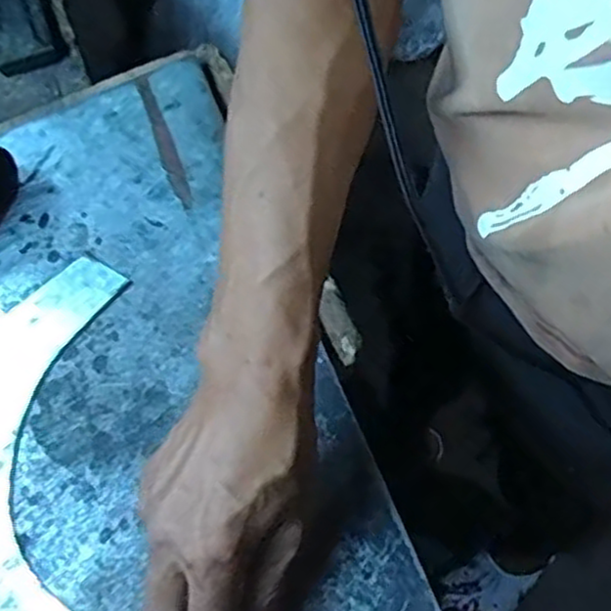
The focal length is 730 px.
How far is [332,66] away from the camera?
1.118ft

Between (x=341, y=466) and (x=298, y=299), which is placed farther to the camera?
(x=341, y=466)

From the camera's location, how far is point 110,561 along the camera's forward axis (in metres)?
0.429

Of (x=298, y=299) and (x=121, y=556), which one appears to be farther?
(x=121, y=556)

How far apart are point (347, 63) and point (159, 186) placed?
23.7cm

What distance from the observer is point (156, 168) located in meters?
0.552

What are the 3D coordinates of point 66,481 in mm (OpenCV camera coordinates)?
(-135, 100, 457)

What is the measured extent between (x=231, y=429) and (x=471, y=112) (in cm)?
19.2

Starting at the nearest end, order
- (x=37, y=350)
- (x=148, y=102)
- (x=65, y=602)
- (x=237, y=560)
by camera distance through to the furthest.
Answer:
(x=237, y=560) < (x=65, y=602) < (x=37, y=350) < (x=148, y=102)

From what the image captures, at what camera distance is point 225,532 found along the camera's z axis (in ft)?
1.073

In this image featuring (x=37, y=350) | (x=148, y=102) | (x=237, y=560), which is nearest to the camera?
(x=237, y=560)

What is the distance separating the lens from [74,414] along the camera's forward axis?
477mm

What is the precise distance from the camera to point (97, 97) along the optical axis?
23.50 inches

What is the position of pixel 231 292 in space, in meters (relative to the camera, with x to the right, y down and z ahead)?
(-0.034, -0.007, 0.357)

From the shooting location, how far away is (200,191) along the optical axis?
536 millimetres

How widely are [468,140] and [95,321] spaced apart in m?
0.275

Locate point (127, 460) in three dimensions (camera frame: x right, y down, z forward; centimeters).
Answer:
(-10.1, 9.0, 45.6)

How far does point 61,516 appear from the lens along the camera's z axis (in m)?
0.446

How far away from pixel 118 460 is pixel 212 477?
137 millimetres

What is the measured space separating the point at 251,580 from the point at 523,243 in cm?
19.9

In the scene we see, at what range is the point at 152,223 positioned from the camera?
0.533 meters

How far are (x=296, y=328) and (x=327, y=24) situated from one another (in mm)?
143
